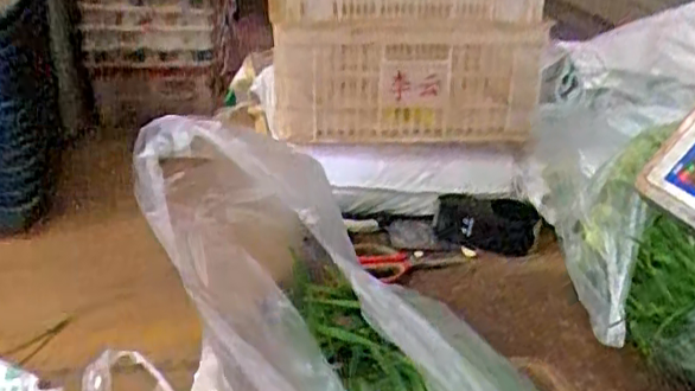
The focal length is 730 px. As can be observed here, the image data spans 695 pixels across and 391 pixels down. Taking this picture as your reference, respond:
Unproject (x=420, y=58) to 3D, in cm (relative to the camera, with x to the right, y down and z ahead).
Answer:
(11.4, -21.4, 114.2)

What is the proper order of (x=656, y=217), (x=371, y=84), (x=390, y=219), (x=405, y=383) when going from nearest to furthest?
(x=405, y=383), (x=656, y=217), (x=371, y=84), (x=390, y=219)

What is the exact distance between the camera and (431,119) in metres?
1.09

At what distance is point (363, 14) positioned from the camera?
3.518ft

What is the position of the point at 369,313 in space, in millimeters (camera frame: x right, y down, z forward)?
(15, 80, 498)

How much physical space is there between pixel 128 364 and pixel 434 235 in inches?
20.02

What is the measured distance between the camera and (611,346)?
2.653 feet

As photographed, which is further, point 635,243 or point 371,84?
point 371,84

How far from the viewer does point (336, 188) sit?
1091 mm

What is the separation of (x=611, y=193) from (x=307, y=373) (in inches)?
16.55

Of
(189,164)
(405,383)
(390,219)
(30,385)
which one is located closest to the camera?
(189,164)

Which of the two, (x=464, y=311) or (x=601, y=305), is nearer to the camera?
(x=601, y=305)

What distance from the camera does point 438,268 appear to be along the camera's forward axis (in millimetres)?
1087

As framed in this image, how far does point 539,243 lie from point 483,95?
0.24 m

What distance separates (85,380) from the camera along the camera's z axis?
3.653 feet

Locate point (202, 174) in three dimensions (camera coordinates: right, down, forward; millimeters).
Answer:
(-114, -16, 571)

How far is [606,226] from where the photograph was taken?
850mm

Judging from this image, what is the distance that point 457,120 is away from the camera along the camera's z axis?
1.07 metres

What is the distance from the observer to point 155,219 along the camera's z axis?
57.2 cm

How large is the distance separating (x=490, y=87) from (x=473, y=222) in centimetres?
20.3

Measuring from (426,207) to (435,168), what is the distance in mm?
70

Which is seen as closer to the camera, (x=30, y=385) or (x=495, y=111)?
(x=30, y=385)

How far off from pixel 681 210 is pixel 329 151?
0.56m
